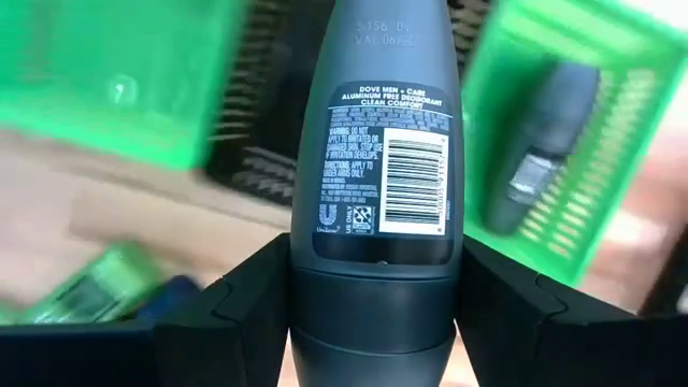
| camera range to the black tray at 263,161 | 0.222 m |
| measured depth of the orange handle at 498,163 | No orange handle in this image |
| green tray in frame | True |
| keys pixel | Not in view |
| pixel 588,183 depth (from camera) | 0.215 m |
